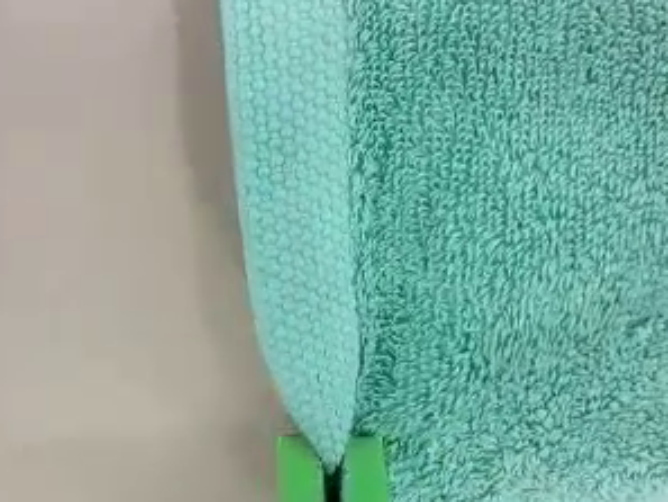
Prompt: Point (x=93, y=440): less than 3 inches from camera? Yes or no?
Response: no

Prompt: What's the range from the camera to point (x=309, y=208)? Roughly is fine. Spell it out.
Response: five inches

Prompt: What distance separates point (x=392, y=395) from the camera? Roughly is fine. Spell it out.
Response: six inches

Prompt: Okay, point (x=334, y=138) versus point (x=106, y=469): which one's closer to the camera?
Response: point (x=334, y=138)

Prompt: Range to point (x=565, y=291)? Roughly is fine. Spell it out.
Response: five inches

